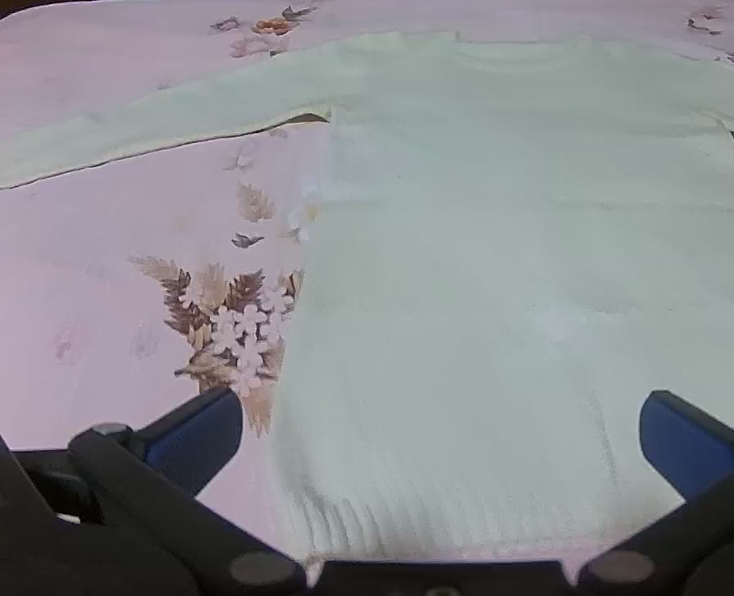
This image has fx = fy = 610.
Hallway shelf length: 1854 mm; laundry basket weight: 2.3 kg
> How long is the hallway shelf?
The hallway shelf is 1854 mm long.
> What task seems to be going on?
Probably folding a garment.
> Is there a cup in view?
No, there isn't.
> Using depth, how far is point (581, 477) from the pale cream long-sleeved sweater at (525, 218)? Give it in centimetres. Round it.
21 centimetres
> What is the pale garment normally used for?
It is worn on the upper body to keep warm.
